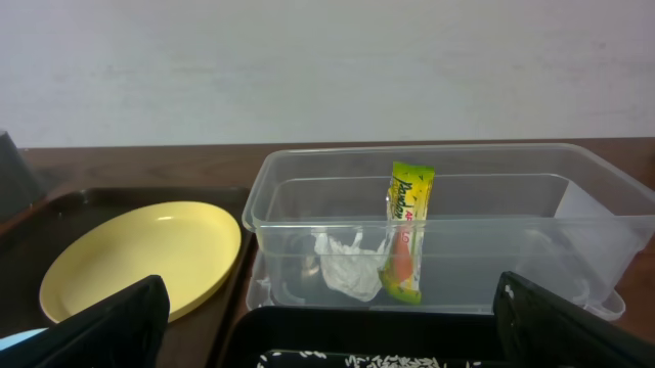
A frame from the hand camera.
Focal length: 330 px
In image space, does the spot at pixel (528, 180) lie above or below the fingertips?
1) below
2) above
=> 2
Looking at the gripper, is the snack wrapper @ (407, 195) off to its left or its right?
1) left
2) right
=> 2
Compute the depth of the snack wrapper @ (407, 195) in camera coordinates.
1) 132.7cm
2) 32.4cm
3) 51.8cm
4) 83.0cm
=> 2
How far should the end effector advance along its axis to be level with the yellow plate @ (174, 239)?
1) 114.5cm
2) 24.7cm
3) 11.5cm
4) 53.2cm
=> 2
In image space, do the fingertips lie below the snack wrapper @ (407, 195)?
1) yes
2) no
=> 1
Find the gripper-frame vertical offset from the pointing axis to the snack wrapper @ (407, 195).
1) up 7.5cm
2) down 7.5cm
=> 2
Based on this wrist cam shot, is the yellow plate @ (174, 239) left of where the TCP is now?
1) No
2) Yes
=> 2
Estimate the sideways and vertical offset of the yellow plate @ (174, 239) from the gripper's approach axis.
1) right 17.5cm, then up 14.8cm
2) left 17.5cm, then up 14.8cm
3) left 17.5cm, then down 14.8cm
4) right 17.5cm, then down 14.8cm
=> 3
